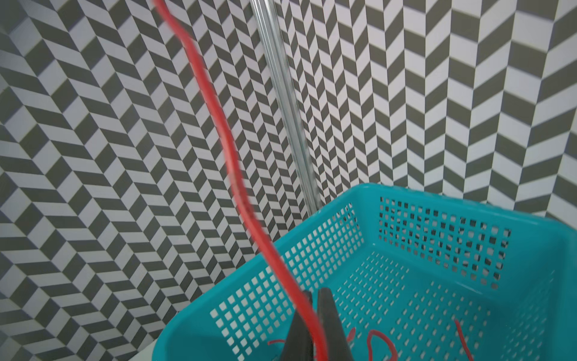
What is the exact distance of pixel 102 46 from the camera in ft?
0.92

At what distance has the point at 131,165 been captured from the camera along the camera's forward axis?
32.2 cm

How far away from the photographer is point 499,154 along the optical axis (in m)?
0.22

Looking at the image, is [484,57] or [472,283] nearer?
[484,57]

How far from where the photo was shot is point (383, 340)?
25.8cm

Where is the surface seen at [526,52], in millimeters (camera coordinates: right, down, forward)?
(196, -111, 178)

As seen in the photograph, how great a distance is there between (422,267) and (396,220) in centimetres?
7.8

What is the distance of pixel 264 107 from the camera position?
1.450ft

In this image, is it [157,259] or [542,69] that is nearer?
[542,69]

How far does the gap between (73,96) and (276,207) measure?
0.37 m

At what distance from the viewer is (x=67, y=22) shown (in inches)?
10.16

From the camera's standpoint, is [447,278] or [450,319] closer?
[450,319]

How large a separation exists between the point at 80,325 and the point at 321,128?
51.6 cm

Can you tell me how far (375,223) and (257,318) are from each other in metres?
0.24

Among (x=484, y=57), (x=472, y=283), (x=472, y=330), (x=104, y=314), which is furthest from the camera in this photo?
(x=104, y=314)

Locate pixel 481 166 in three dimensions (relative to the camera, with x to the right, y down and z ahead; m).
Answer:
(0.209, -0.021, 0.240)

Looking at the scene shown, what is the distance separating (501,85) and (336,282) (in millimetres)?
322

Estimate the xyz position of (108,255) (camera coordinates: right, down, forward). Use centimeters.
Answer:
(-31.5, 10.5, 32.2)

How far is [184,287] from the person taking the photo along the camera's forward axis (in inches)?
15.66

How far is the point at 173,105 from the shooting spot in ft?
1.13

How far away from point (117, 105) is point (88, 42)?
75 millimetres

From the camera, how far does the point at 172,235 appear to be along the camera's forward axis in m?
0.37

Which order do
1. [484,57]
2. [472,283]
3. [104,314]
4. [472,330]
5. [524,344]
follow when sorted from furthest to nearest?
1. [104,314]
2. [472,283]
3. [472,330]
4. [484,57]
5. [524,344]
